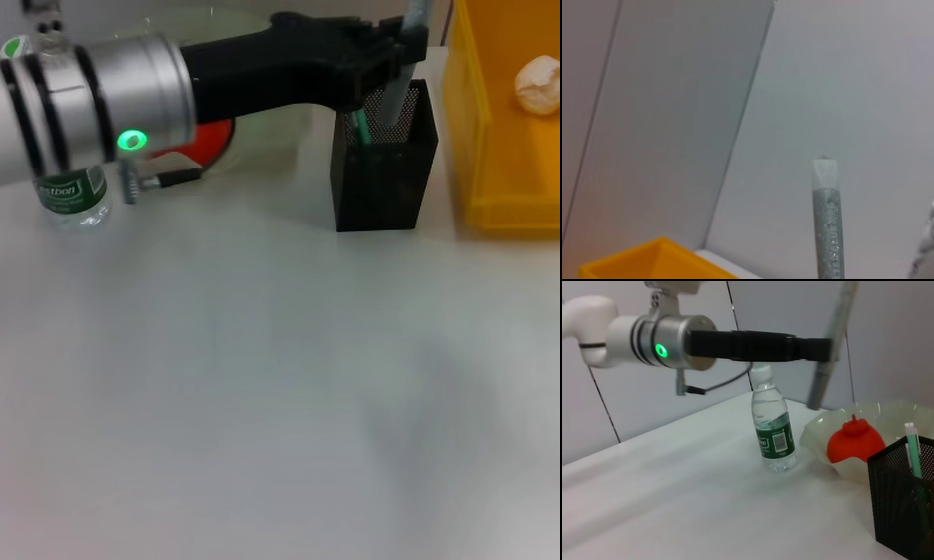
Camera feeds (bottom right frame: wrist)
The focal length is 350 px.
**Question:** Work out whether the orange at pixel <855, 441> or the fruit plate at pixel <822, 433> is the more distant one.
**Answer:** The fruit plate is deeper.

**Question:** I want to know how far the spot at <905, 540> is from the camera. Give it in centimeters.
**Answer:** Around 36.9 cm.

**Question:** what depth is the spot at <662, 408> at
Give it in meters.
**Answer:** It's 0.948 m away.

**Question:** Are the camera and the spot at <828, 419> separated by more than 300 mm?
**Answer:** Yes.

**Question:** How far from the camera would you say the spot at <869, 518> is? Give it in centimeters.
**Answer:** I'd say 44.8 cm.

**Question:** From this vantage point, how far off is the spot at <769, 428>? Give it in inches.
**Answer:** Depth: 22.2 in.

